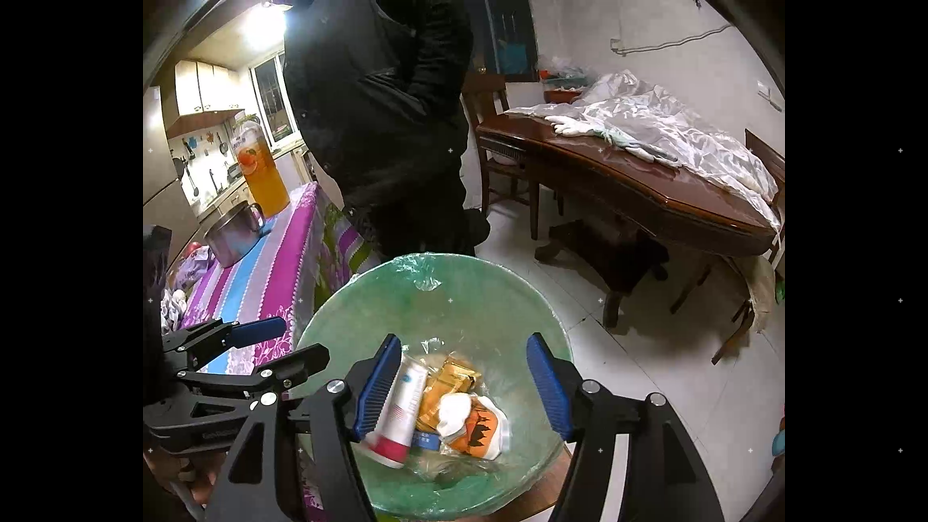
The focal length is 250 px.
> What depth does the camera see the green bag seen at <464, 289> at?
About 10.4 in.
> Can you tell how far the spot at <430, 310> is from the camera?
About 11.1 in.
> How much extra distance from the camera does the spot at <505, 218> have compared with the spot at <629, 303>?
About 25.7 in.
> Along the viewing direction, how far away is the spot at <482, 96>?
About 46.9 in.
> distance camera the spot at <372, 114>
About 13.7 in.
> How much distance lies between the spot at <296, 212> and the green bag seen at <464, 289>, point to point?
About 17.6 in.
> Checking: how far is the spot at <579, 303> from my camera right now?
About 40.6 in.
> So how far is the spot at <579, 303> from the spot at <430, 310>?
About 37.1 in.
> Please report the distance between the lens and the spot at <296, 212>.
About 17.7 in.
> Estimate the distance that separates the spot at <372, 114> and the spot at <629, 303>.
About 46.8 in.
